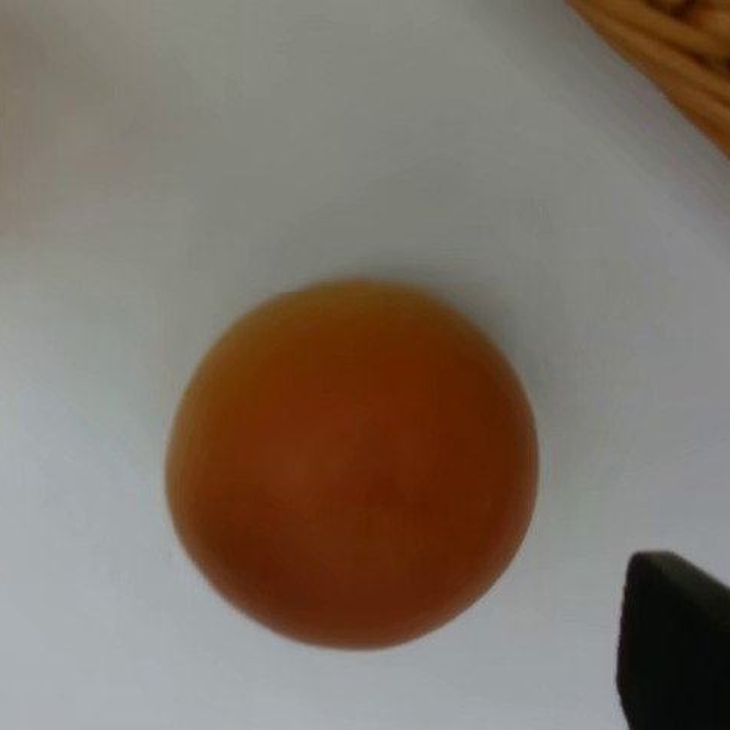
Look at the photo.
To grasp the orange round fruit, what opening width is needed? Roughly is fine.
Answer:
7 centimeters
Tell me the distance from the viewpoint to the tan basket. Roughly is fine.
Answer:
13 centimeters
